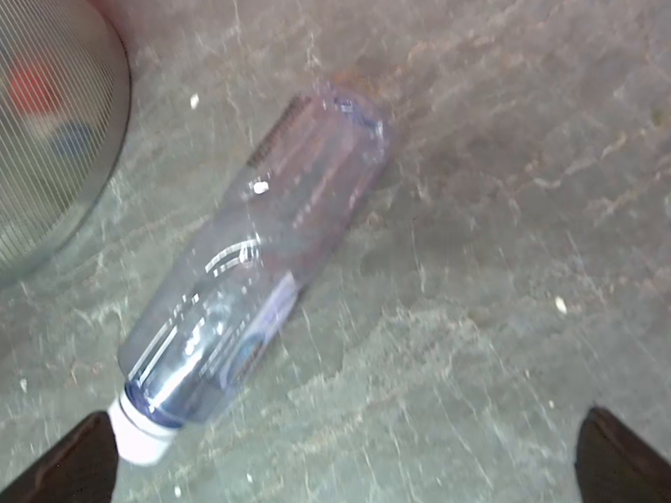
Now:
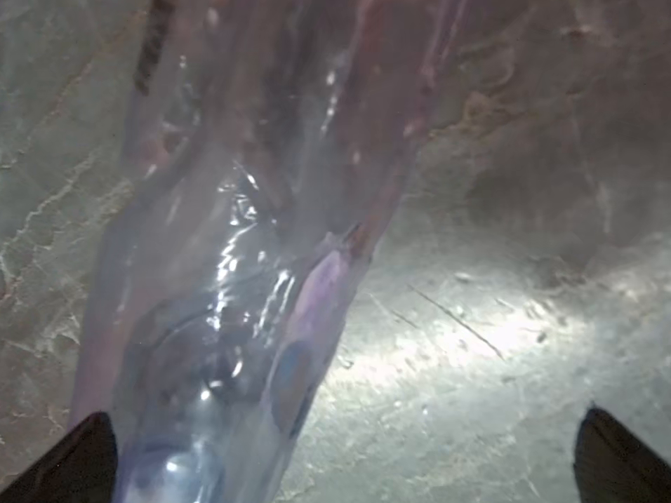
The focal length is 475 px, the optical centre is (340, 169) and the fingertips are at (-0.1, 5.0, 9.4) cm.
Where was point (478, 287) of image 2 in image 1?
[359, 309]
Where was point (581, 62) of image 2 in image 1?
[418, 207]
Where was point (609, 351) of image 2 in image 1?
[418, 359]
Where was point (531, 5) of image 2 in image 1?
[400, 181]
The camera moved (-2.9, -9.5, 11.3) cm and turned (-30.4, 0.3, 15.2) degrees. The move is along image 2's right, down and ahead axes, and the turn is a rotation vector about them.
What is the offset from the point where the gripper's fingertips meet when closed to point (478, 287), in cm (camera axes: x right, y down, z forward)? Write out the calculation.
Match in image 1: (359, 309)
Lens distortion: small
Corrected for the turn = (359, 309) rotated by (30.4, -0.3, -15.2) degrees = (358, 44)
Disparity in y = 44 - 287 = -243 px
Pixels from centre = 44 - 169 = -125 px
Depth = (focal length * move down - pixels from centre * move ahead) / disparity = (475 * (-9.5) - (-125) * 11.3) / (-243) = (-4512.5 - (-1412.5)) / (-243) = -3100 / (-243) = 12.8 cm
Right of the camera ~ 3.7 cm
Down from the camera ~ 3.0 cm
From the fingertips = (right, down, depth) - fingertips = (3.7, 3.0, 12.8) - (-0.1, 5.0, 9.4) = (3.8, -2.0, 3.4) cm
Would closing now pinch that exact spot? no
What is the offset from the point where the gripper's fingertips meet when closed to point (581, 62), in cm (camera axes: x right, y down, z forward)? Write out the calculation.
Match in image 1: (418, 207)
Lens distortion: small
Corrected for the turn = (418, 207) rotated by (30.4, -0.3, -15.2) degrees = (396, -83)
Disparity in x = 396 - 581 = -185 px
Pixels from centre = 396 - 340 = 56 px
Depth = (focal length * move right - pixels from centre * move ahead) / disparity = (475 * (-2.9) - 56 * 11.3) / (-185) = (-1377.5 - 632.8) / (-185) = -2010.3 / (-185) = 10.9 cm
Right of the camera ~ 5.5 cm
Down from the camera ~ -2.3 cm
From the fingertips = (right, down, depth) - fingertips = (5.5, -2.3, 10.9) - (-0.1, 5.0, 9.4) = (5.6, -7.3, 1.5) cm
Would closing now pinch that exact spot? no
